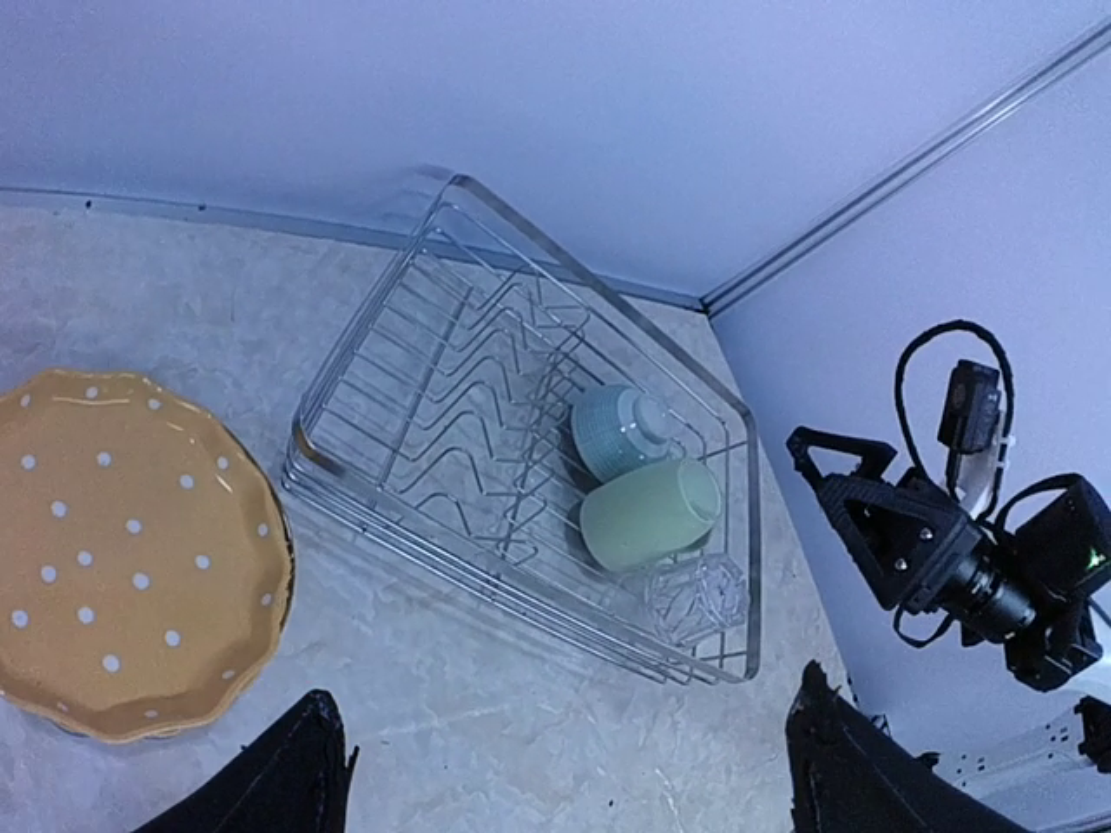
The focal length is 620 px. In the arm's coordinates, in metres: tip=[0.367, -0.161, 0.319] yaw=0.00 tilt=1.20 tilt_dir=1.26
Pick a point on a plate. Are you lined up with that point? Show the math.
Plate: pixel (148, 547)
Where the gripper would land if lowered vertically: (234, 754)
Gap right in the picture ≈ -0.076 m
Gap up in the picture ≈ 0.088 m
Picture right, in the arm's axes = (cos(yaw), sin(yaw)) = (cos(0.00), sin(0.00)) = (1.000, 0.000)
Picture up, in the arm's axes = (-sin(yaw), cos(yaw)) = (0.000, 1.000)
Move = gap right × picture right + gap up × picture up = -0.076 × (1.000, 0.000) + 0.088 × (0.000, 1.000) = (-0.076, 0.088) m
Goal = tip + move = (0.367, -0.161) + (-0.076, 0.088) = (0.291, -0.073) m
Distance to move = √((-0.076)² + 0.088²) = 0.116 m
Lined up (within 0.02 m)? 0.116 ≥ 0.02, so no
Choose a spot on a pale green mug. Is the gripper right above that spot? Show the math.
Pale green mug: pixel (650, 512)
Where the gripper would land if lowered vertically: (234, 754)
Gap right in the picture ≈ 0.259 m
Gap up in the picture ≈ 0.209 m
Picture right, in the arm's axes = (cos(yaw), sin(yaw)) = (cos(0.00), sin(0.00)) = (1.000, 0.000)
Picture up, in the arm's axes = (-sin(yaw), cos(yaw)) = (0.000, 1.000)
Move = gap right × picture right + gap up × picture up = 0.259 × (1.000, 0.000) + 0.209 × (0.000, 1.000) = (0.259, 0.209) m
Goal = tip + move = (0.367, -0.161) + (0.259, 0.209) = (0.626, 0.048) m
Distance to move = √(0.259² + 0.209²) = 0.333 m
Lined up (within 0.02 m)? 0.333 ≥ 0.02, so no
